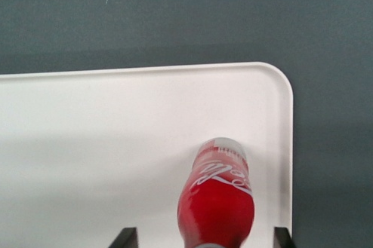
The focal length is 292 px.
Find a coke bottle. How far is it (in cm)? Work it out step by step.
Location: (216, 221)
Edges: (179, 227), (250, 230)
Apparent span = √((250 − 179)² + (230 − 227)²) = 71 px
Actual span ≈ 3.7 cm
Depth = focal length × actual span / apparent span = 292 × 3.7 / 71 = 15.2 cm
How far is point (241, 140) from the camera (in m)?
0.289
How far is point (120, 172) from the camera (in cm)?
29.7
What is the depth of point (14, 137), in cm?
29.0
